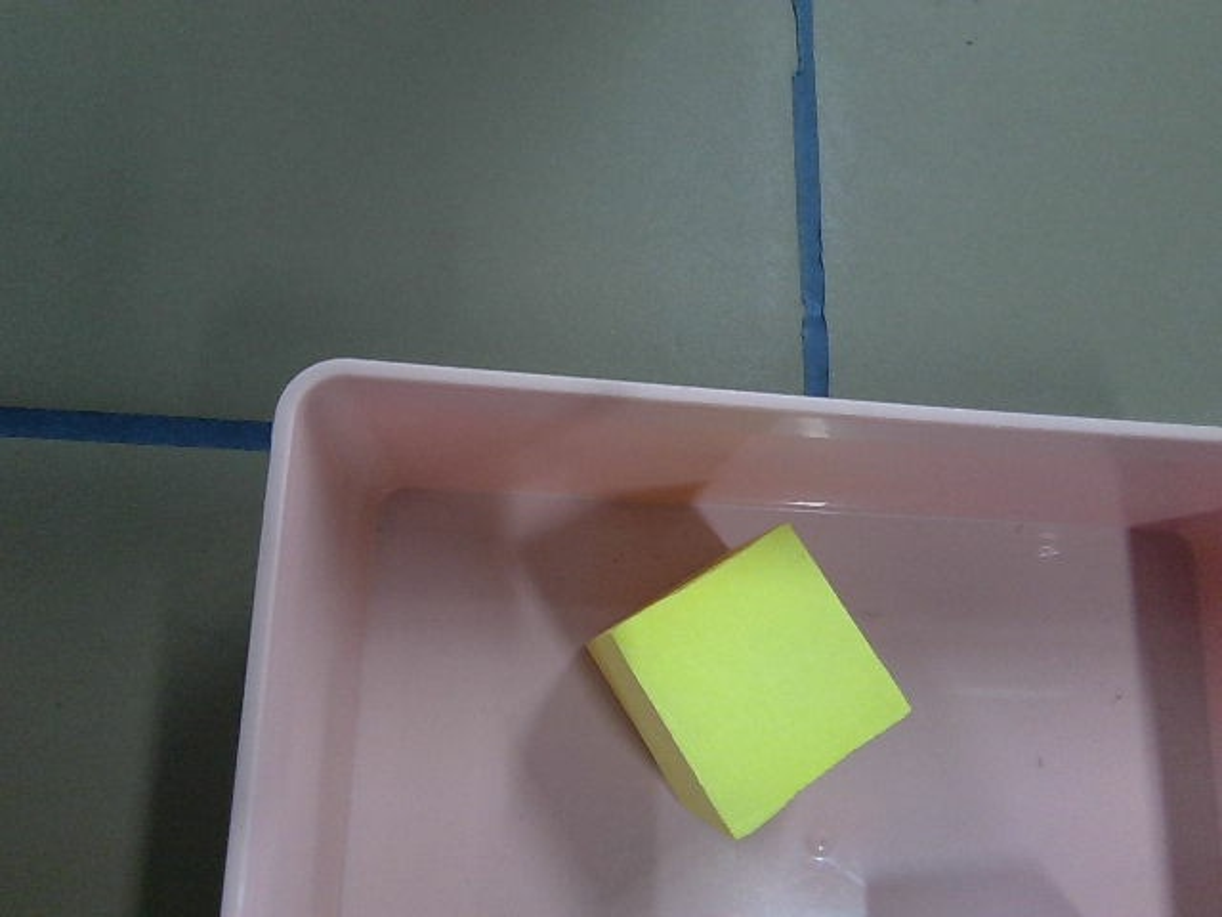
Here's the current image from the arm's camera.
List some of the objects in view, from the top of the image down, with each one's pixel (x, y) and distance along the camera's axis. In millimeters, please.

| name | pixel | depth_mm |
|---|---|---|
| yellow cube | [745, 682] | 243 |
| pink plastic bin | [428, 728] | 284 |

